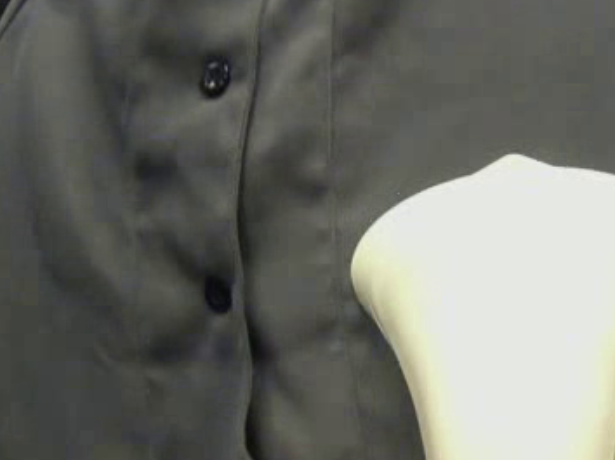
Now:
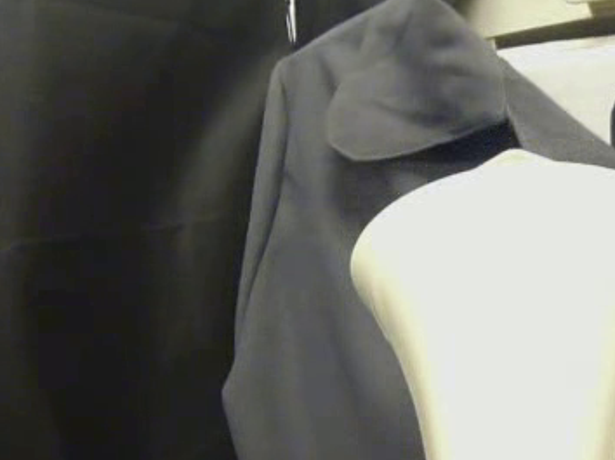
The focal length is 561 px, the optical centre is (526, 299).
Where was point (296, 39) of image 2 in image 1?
out of view
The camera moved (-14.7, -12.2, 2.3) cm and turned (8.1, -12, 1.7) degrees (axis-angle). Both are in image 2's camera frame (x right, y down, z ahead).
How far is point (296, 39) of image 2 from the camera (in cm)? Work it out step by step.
In image 1: out of view, so can't triangulate
Depth ≈ 97.2 cm
